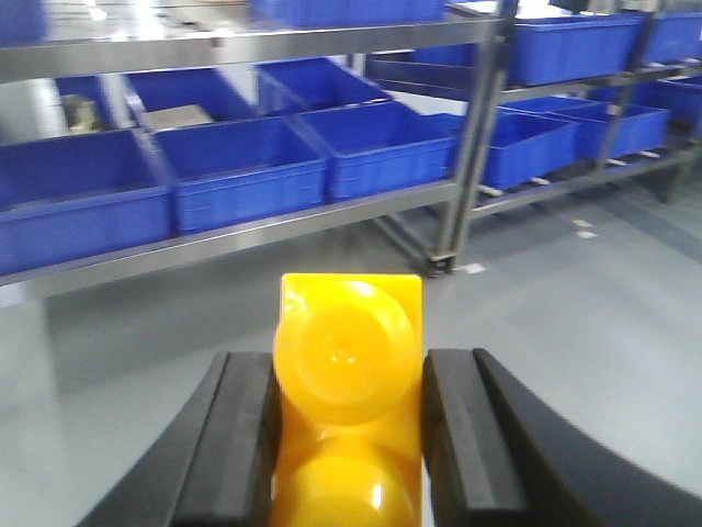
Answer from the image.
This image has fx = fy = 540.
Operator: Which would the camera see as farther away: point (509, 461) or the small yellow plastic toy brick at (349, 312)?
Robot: the small yellow plastic toy brick at (349, 312)
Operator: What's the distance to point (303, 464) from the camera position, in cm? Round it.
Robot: About 10 cm.
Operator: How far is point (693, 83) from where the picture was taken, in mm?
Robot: It's roughly 2515 mm from the lens.
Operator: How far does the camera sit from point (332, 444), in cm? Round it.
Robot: It's 10 cm away.
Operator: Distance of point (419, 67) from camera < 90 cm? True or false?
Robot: False
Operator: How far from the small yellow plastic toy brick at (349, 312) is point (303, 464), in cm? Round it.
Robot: roughly 3 cm
